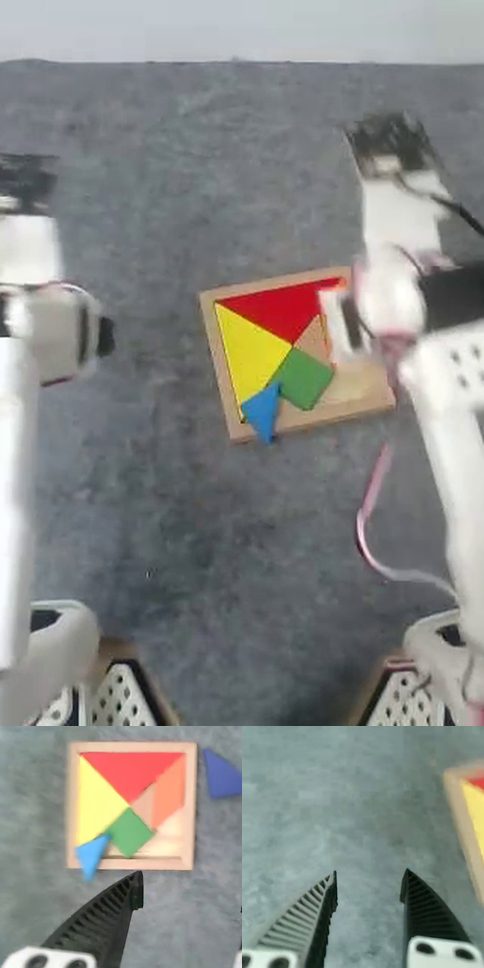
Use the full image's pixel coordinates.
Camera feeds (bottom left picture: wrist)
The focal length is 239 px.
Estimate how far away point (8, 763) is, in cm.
26.6
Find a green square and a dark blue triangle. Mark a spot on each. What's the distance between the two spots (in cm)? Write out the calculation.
Green square: at (129, 833), depth ≈ 24.6 cm
Dark blue triangle: at (224, 777), depth ≈ 23.0 cm
Offset in the image plane ≈ 10.6 cm
Depth offset = 24.6 − 23.0 = 1.6 cm
Total distance = √(offset in the image plane² + depth offset²) = √(10.6² + 1.6²) = 10.7 cm
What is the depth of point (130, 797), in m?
0.248
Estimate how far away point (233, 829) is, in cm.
23.8
